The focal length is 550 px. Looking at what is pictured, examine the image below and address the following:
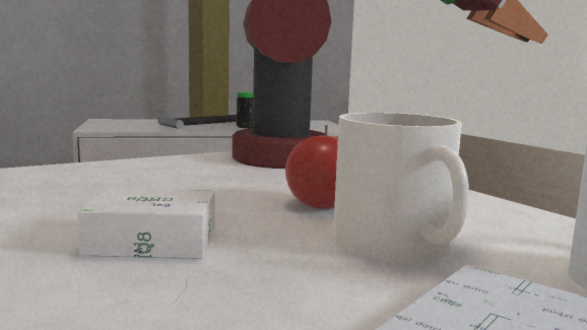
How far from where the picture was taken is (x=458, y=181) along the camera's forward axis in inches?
13.21

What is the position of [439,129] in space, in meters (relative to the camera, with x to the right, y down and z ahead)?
(0.096, -0.023, 0.362)

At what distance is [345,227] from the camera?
39.3cm

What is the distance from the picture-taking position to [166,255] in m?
0.368

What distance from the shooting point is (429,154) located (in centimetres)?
36.0

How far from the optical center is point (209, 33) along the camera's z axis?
2.514 metres

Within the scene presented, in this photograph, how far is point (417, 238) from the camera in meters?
0.374

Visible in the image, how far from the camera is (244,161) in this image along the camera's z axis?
686 mm

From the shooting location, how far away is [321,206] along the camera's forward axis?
488mm

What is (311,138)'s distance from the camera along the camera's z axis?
1.620ft
